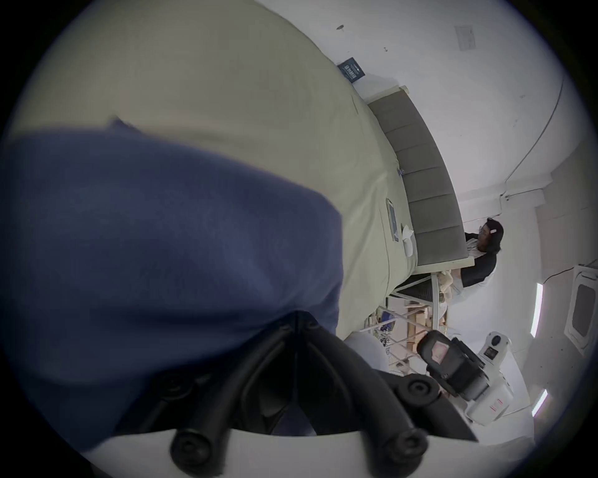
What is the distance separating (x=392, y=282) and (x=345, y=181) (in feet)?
1.063

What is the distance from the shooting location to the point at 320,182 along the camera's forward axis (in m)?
0.204

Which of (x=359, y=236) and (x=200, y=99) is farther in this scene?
(x=359, y=236)

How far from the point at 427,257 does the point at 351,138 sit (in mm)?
707

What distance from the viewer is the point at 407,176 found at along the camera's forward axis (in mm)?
786

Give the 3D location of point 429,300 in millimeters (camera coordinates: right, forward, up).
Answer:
(657, 705, -306)

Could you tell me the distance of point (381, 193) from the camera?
0.451 metres

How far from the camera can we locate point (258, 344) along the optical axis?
2.87 inches

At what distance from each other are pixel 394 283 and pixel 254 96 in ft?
1.705

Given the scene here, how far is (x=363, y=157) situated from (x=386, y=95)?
101.5 centimetres

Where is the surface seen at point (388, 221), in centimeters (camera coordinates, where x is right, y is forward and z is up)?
(25.7, 46.8, 5.2)

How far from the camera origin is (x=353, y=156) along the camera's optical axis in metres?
0.324

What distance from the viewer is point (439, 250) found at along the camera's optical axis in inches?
26.90

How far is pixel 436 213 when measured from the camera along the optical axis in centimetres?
69.6

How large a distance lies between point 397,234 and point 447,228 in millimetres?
385

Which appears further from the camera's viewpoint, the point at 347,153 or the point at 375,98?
the point at 375,98

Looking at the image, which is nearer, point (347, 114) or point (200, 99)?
point (200, 99)

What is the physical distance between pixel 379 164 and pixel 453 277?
709 millimetres

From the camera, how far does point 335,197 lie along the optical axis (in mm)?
229

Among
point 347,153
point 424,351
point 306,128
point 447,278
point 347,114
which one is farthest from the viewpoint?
point 447,278

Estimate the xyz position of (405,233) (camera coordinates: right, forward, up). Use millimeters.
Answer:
(438, 649, 26)

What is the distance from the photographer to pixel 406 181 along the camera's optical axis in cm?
79.2

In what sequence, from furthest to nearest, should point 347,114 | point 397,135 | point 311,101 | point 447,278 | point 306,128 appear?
point 397,135, point 447,278, point 347,114, point 311,101, point 306,128
